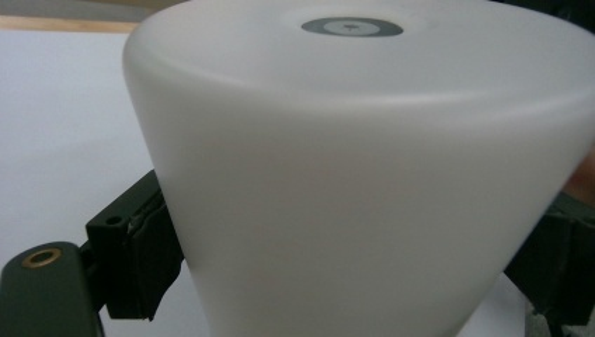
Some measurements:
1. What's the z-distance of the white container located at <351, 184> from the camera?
4.6 cm
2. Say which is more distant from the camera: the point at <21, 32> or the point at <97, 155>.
The point at <21, 32>
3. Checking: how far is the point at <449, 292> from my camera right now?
6.4 cm
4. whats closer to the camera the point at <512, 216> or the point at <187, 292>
The point at <512, 216>
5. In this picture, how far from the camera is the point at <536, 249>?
7.5 cm
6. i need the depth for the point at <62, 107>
23.8 cm
